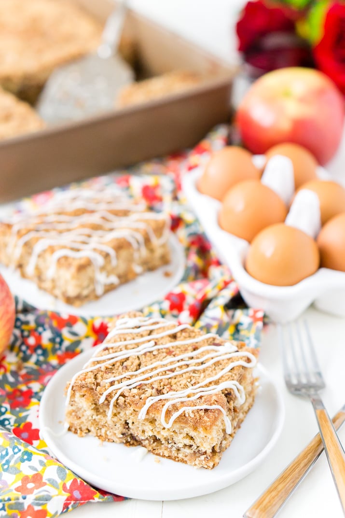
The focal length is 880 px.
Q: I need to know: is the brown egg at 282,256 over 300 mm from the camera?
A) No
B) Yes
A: B
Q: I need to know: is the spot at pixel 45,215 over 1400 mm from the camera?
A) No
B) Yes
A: A
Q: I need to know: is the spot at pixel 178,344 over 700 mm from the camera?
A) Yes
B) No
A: B
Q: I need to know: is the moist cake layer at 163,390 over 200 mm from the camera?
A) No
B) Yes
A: B
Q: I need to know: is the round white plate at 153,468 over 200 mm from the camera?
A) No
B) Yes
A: B
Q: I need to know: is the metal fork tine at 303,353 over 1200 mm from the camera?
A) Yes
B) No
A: B
